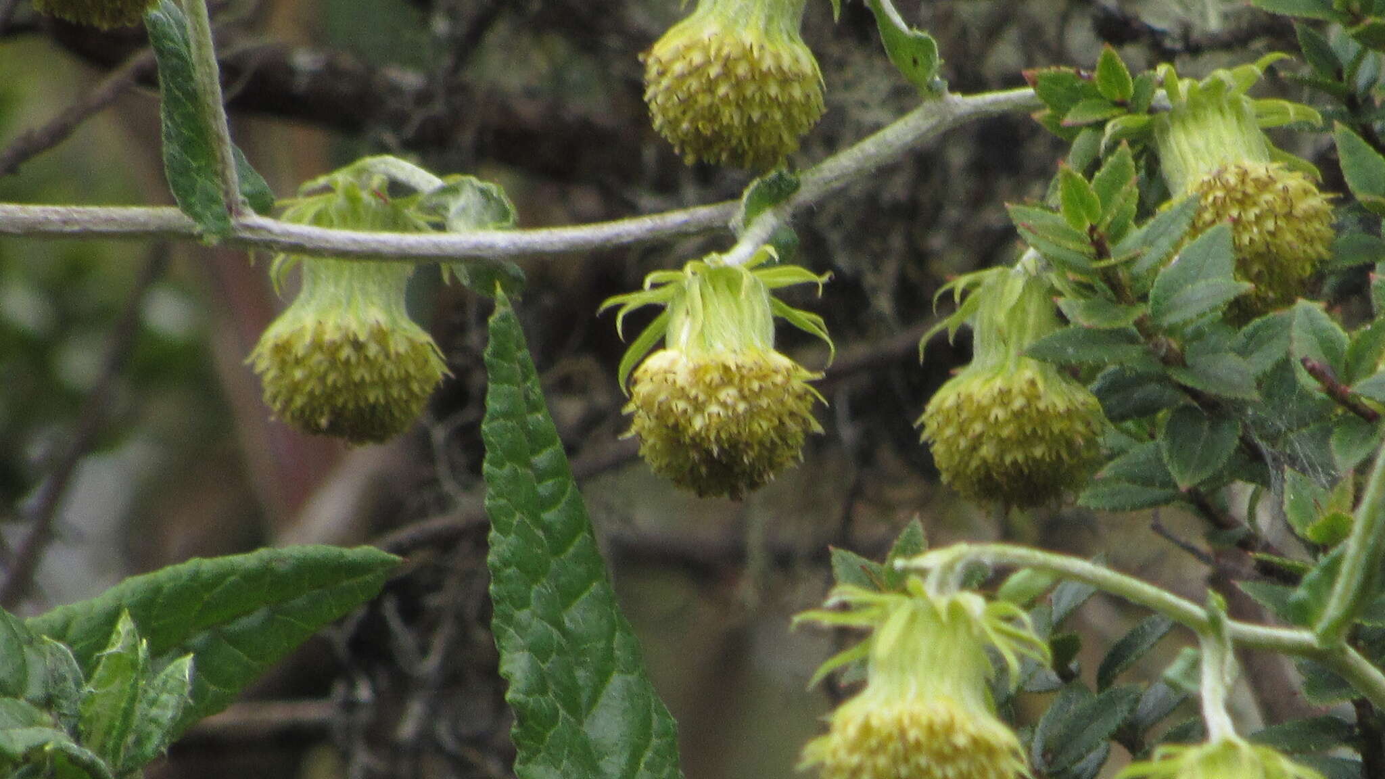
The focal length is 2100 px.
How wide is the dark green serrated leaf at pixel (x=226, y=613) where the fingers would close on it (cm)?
approximately 1.2cm
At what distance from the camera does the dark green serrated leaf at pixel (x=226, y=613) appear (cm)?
approximately 18.2cm
